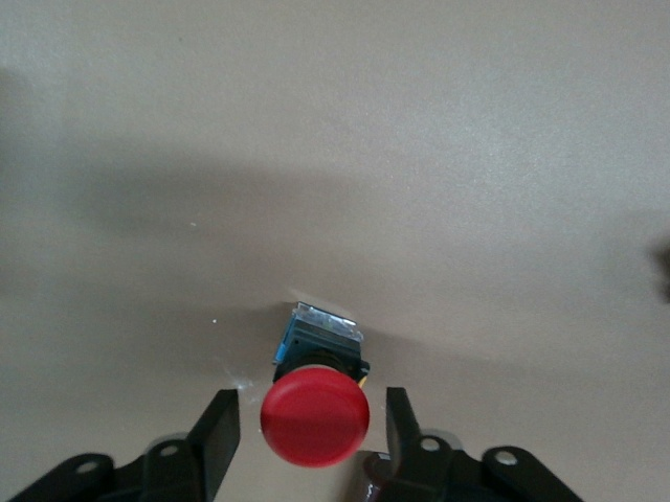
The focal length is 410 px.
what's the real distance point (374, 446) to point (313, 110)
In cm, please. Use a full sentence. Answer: The actual distance between point (374, 446) and point (313, 110) is close to 18.1 cm.
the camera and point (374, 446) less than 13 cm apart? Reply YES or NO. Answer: NO
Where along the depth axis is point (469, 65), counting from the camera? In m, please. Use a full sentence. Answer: Along the camera's viewing axis, point (469, 65) is 0.186 m out.
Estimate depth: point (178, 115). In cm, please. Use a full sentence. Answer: Measured from the camera, point (178, 115) is 18.6 cm away.
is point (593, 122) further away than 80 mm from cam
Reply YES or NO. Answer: YES
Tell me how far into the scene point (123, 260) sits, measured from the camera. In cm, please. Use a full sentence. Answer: From the lens, point (123, 260) is about 19.9 cm away.
